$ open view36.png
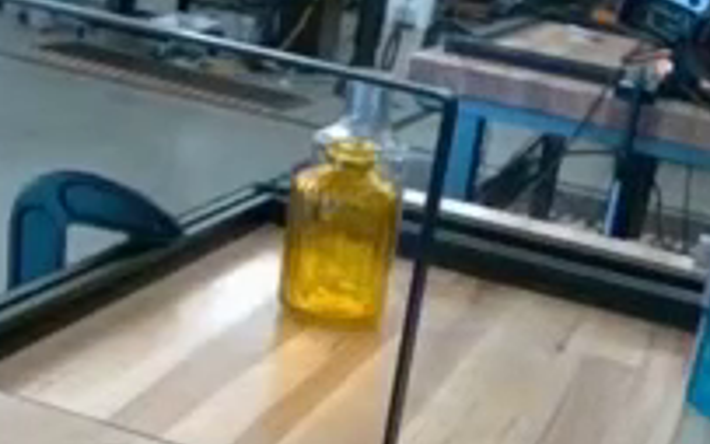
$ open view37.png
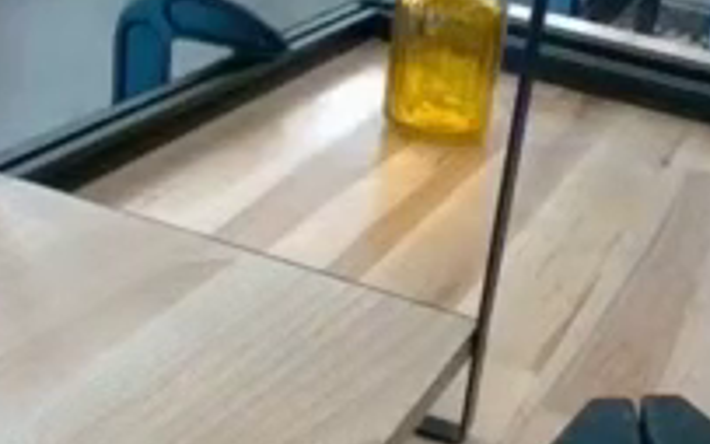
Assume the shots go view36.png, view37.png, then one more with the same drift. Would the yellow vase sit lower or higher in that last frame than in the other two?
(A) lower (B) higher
B
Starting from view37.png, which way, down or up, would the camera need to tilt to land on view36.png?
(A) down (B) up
B
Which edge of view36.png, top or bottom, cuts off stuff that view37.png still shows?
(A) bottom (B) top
A
